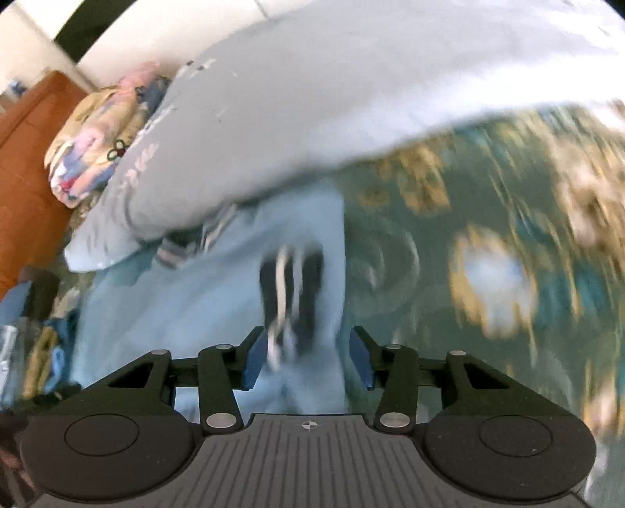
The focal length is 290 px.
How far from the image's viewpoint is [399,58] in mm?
292

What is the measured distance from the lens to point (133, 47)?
1.010 meters

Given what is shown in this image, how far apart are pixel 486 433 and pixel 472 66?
0.345 metres

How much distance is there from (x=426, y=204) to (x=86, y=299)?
0.648 meters

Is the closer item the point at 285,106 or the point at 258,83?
the point at 285,106

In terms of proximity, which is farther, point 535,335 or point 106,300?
point 106,300

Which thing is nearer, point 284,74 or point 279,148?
point 279,148

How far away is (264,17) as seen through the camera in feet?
3.420

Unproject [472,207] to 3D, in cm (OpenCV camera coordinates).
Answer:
(14.1, -5.2, 22.1)

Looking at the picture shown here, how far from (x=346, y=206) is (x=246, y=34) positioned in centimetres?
94.3

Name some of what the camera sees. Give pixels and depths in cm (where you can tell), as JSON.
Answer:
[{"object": "grey-blue pillow", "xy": [313, 98], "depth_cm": 32.3}, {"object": "wooden headboard", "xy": [24, 156]}, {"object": "colourful pillow", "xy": [90, 137], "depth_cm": 66.4}, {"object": "dark green flowered bedspread", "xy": [508, 235], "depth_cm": 19.5}]

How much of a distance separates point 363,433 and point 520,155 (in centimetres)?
29.4

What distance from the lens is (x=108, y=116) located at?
0.698 m

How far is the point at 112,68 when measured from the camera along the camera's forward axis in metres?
1.068

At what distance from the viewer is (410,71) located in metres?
0.267

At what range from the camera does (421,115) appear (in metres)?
0.260

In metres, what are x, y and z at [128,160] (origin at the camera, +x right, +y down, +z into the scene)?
(-0.438, -0.259, 0.579)

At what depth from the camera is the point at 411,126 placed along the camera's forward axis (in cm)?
26.9
